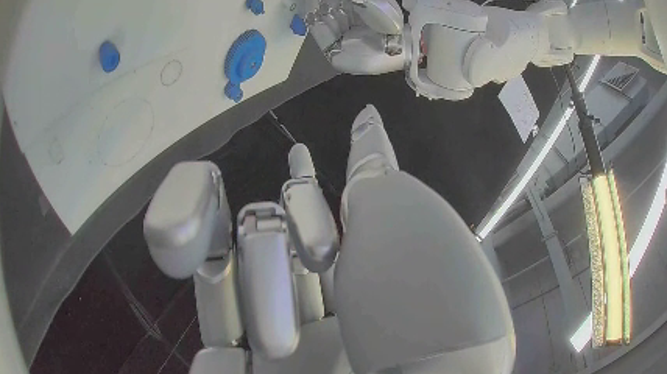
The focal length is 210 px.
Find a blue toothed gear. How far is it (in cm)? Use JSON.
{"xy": [243, 58], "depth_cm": 20.4}
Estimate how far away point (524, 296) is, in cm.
217.2
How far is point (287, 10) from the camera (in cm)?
23.6
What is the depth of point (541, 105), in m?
0.957
